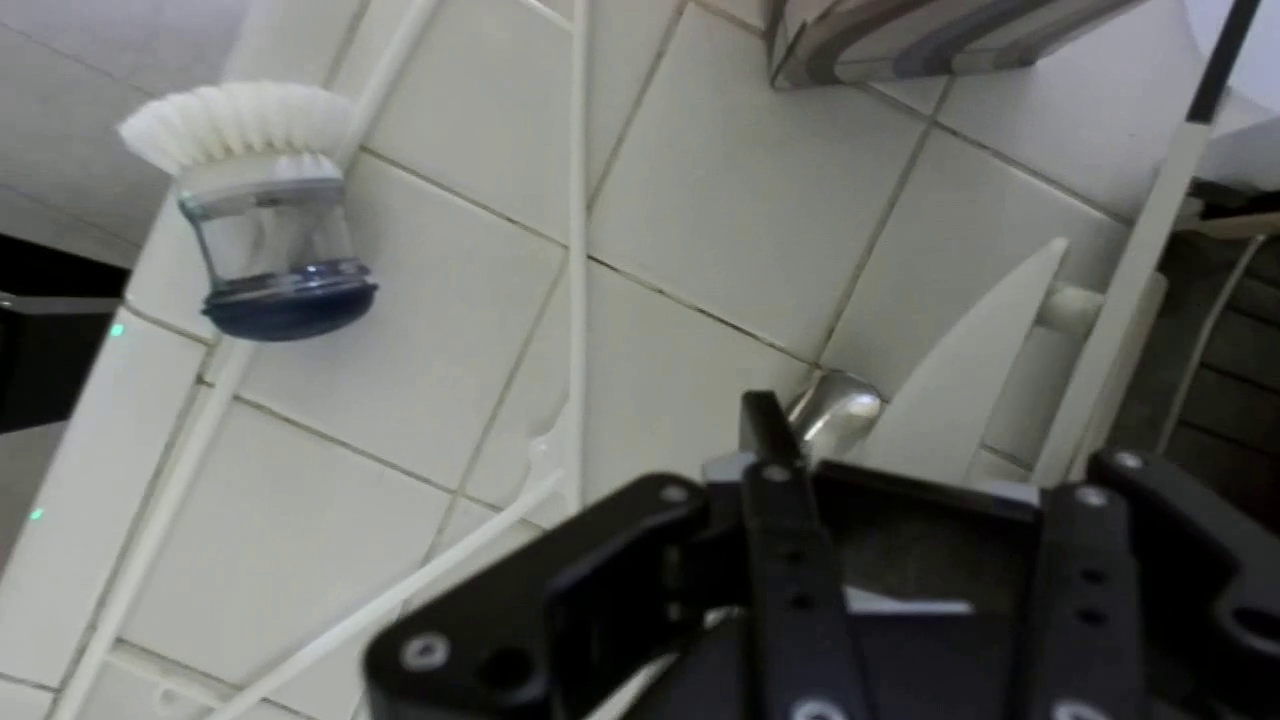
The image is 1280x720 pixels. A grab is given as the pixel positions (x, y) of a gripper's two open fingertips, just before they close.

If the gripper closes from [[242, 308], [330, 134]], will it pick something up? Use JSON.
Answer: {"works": false, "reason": "too_narrow"}

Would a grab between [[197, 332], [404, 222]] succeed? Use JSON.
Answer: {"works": true}

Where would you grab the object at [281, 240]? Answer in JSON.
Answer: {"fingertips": [[193, 258], [378, 186]]}

